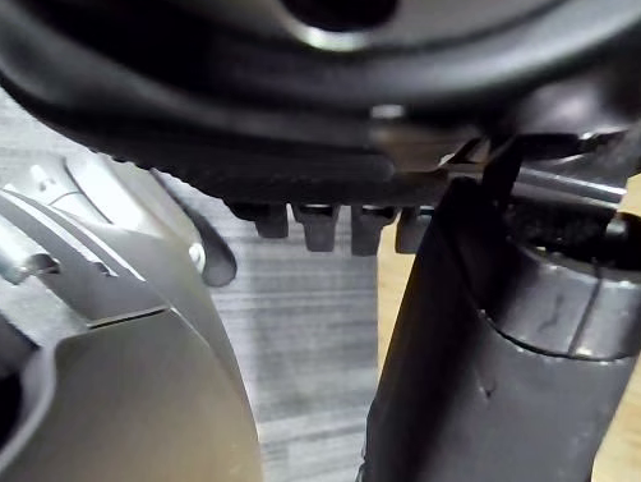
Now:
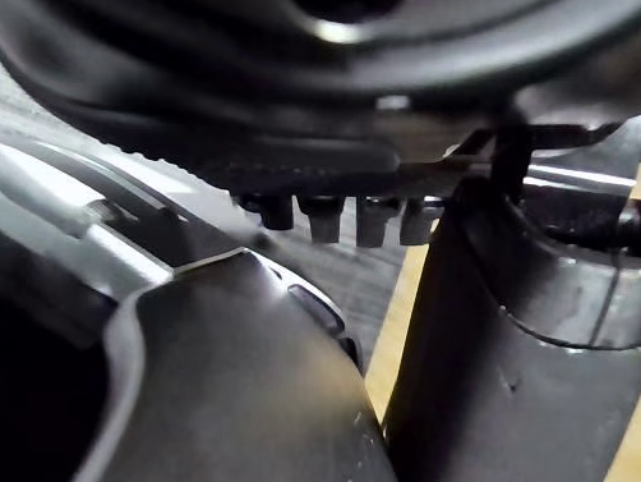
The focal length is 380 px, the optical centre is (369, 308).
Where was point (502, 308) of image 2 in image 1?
moved
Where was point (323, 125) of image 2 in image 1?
on the gripper
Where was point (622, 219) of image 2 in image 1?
moved
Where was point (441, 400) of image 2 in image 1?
on the gripper
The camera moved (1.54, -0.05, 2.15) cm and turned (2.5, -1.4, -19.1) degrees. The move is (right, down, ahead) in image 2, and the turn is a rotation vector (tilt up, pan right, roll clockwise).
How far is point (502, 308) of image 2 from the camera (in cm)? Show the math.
In image 1: it moved, so can't triangulate
Depth by eye ≈ 5.1 cm
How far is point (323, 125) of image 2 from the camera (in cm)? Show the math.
In image 1: it moves with the camera, so can't triangulate
Depth by eye ≈ 4.8 cm
